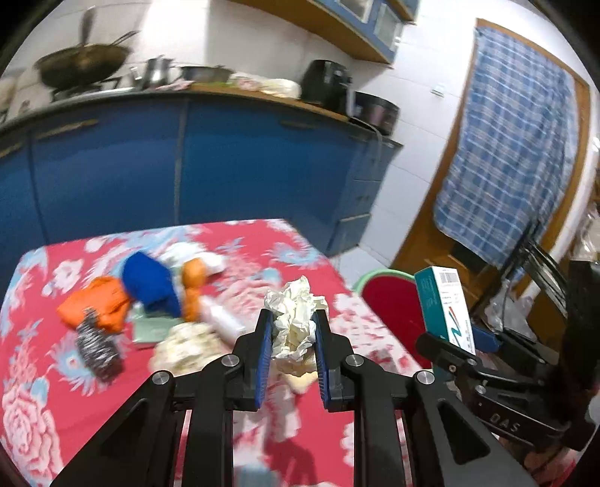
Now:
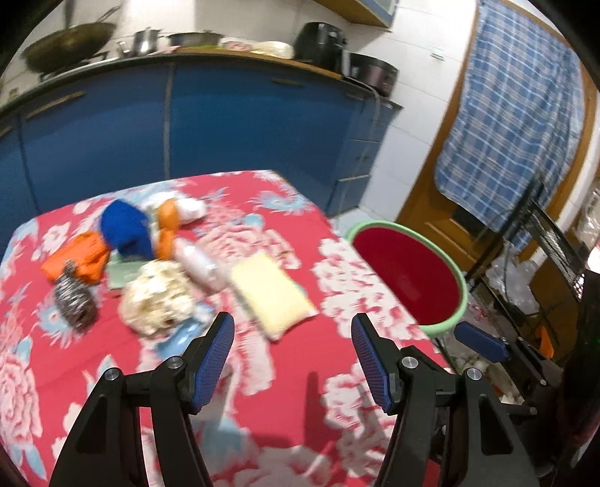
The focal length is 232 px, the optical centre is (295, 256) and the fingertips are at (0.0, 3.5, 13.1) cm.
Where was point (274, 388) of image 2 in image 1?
[300, 435]
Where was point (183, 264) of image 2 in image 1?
[213, 325]
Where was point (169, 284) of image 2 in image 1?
[203, 347]
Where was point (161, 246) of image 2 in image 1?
[189, 306]
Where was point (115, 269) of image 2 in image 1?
[141, 324]
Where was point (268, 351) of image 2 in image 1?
[293, 403]
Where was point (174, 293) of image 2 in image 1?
[207, 354]
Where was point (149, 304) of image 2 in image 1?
[183, 364]
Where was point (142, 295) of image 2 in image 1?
[176, 356]
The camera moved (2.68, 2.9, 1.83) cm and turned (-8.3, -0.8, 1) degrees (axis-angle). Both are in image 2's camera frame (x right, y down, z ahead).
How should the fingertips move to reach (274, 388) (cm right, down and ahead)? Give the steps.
Same point in image 1: (300, 435)
Lens distortion: too large to triangulate
Depth by eye ~ 16.5 cm
Right of the camera ~ -1.6 cm
Down from the camera ~ 10.6 cm
From the fingertips = (right, down, depth) - fingertips = (-1.6, 10.6, 16.5) - (0.0, 3.5, 13.1) = (-1.6, 7.1, 3.4) cm
Between the fingers? no
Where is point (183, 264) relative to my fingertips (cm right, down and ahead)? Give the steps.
Same point in image 1: (213, 325)
Lens distortion: too large to triangulate
Depth by eye ~ 20.3 cm
Right of the camera ~ -10.6 cm
Down from the camera ~ 0.7 cm
From the fingertips = (right, down, depth) - fingertips = (-10.6, 0.7, 20.3) - (0.0, 3.5, 13.1) = (-10.6, -2.8, 7.2) cm
Between the fingers? no
